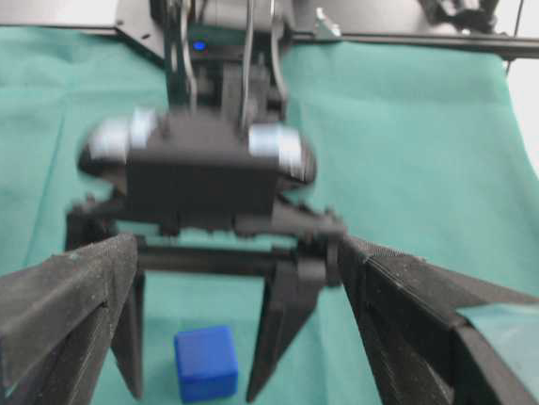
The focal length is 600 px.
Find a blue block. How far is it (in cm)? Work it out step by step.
Position in the image: (207, 362)
Endpoints: (201, 328), (211, 401)
Span in the image = √((211 - 201)² + (401 - 328)²) = 74 px
Physical span ≈ 5.2 cm
Depth = focal length · physical span / span in the image = 600 · 5.2 / 74 = 42.2 cm
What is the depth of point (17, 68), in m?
0.62
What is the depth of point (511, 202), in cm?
54.2
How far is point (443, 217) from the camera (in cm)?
52.8
